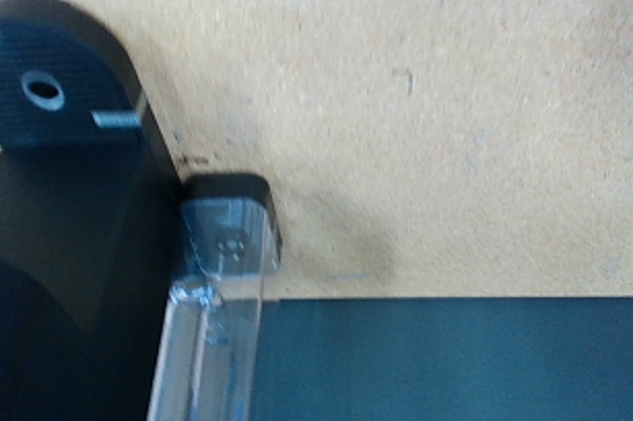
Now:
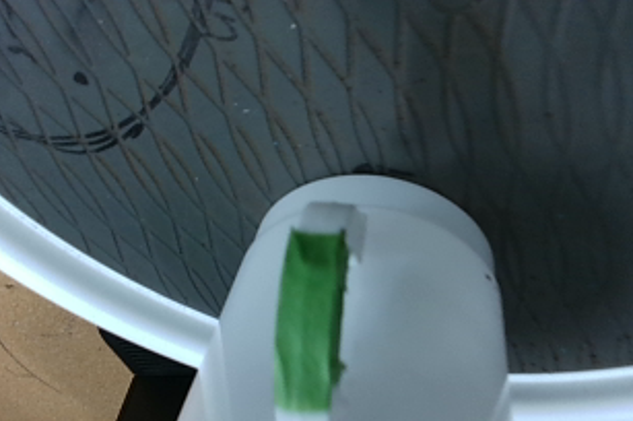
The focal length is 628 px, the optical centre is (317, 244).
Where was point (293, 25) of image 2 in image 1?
out of view
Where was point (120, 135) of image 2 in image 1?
out of view
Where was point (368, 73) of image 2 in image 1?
out of view
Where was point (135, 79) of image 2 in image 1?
out of view
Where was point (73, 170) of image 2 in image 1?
out of view
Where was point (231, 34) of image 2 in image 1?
out of view
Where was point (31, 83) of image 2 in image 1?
out of view
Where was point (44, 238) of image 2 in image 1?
out of view
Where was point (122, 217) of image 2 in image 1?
out of view
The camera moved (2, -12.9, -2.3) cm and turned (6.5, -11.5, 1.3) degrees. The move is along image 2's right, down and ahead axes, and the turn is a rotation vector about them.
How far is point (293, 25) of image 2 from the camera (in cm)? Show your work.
Match in image 1: out of view, so can't triangulate
Depth ≈ 12.6 cm
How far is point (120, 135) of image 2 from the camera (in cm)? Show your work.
Match in image 1: out of view, so can't triangulate
Depth ≈ 15.4 cm
